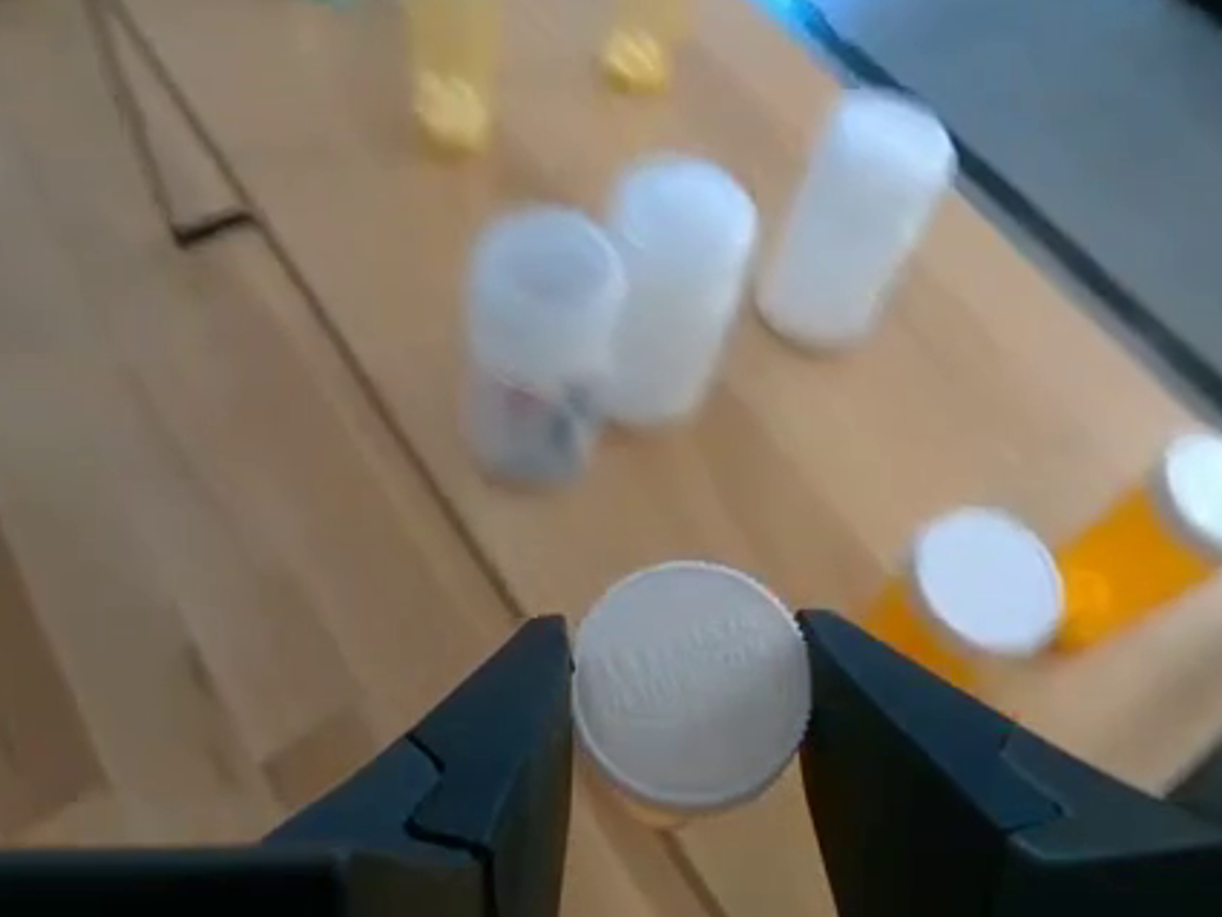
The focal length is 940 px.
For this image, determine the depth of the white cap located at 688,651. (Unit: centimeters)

10 cm

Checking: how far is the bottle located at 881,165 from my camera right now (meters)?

0.21 m

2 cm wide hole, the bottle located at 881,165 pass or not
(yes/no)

No

